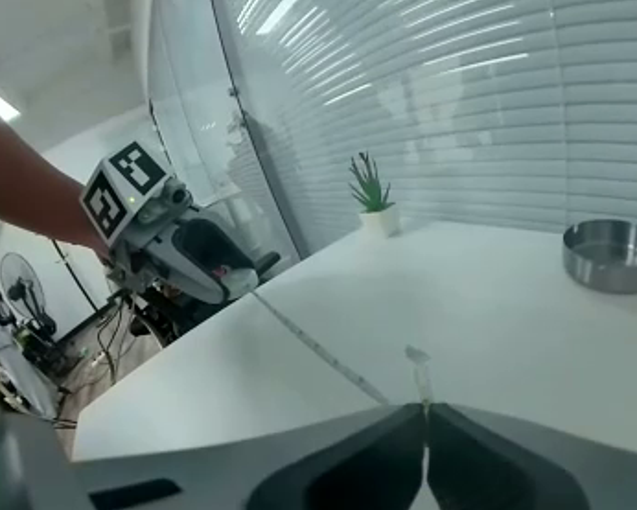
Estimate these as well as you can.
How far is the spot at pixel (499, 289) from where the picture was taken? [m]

About 0.217 meters

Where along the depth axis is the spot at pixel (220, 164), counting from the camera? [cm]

About 137.6 centimeters

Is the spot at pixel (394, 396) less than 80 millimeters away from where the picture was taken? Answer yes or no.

No

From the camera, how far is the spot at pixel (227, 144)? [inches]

About 45.2 inches

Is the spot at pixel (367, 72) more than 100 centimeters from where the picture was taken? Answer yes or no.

No

